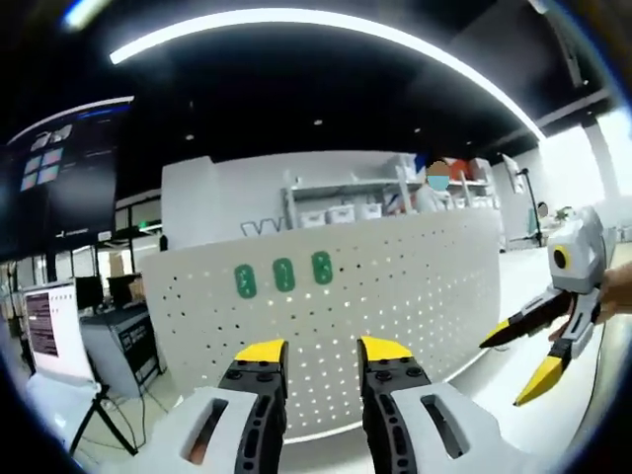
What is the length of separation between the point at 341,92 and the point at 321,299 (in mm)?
2346

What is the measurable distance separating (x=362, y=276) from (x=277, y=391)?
0.24 metres

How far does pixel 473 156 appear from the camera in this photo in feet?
11.74

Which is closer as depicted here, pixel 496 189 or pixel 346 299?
pixel 346 299

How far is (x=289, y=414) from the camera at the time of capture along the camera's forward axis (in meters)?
0.25

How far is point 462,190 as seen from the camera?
2.97 metres

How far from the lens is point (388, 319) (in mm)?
299

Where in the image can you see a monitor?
(43, 327)

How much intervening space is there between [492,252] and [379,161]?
3.20 m

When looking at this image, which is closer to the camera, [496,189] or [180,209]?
[180,209]

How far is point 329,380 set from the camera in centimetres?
27.1

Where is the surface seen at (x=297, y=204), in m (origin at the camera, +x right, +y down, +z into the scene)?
(-0.287, -0.497, 2.779)

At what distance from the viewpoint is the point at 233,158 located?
267.5 centimetres

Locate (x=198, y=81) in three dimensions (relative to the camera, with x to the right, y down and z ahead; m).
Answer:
(-1.119, -1.496, 1.274)

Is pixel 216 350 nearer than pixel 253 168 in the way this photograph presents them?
Yes

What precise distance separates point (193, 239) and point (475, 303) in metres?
2.77

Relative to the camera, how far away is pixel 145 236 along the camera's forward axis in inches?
109.01

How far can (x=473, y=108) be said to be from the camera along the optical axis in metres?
2.03
